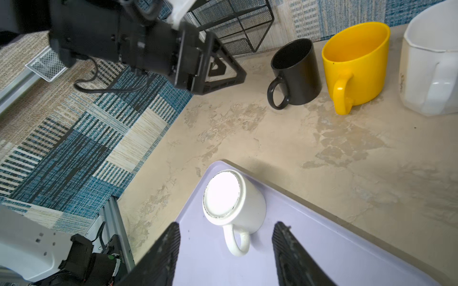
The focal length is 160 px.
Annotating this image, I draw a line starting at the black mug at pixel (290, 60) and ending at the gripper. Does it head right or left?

left

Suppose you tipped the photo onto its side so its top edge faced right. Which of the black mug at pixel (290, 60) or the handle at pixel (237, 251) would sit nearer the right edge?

the black mug

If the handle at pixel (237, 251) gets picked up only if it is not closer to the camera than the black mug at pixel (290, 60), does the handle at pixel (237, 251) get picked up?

no

